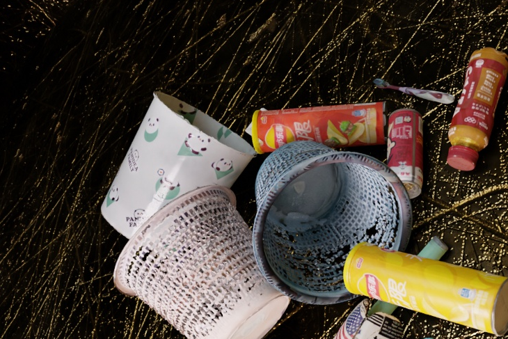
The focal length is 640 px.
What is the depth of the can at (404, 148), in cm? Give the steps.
Edges: (409, 108), (409, 197)
Real size parallel to the image plane: about 13.4 cm
Size in pixels = 197 - 108 = 89 px
Distance = focal length * real size / size in pixels = 640 * 13.4 / 89 = 96.4 cm
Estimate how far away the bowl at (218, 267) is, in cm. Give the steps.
Edges: (217, 236), (217, 298)
Real size parallel to the image plane: about 11.2 cm
Size in pixels = 298 - 236 = 62 px
Distance = focal length * real size / size in pixels = 640 * 11.2 / 62 = 115.6 cm
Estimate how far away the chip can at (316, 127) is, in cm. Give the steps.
Edges: (246, 131), (385, 121)
Real size parallel to the image plane: about 22.5 cm
Size in pixels = sqrt((385 - 246)^2 + (131 - 121)^2) = 139 px
Distance = focal length * real size / size in pixels = 640 * 22.5 / 139 = 103.6 cm
